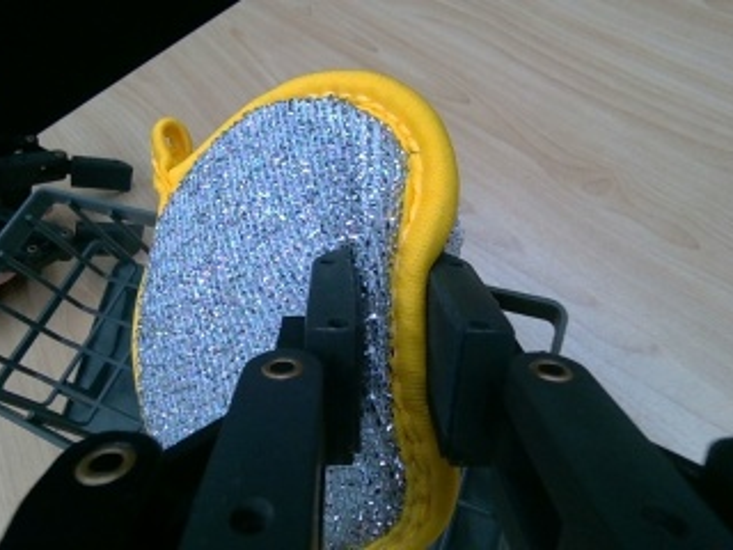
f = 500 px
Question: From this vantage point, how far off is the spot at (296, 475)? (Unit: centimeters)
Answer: 5.4

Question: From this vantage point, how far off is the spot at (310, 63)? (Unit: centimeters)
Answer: 39.7

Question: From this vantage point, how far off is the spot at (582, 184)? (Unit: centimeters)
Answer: 28.2

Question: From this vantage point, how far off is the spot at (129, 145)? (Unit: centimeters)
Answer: 39.9

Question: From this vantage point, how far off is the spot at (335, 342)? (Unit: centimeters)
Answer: 7.7

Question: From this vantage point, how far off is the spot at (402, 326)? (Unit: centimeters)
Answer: 9.4

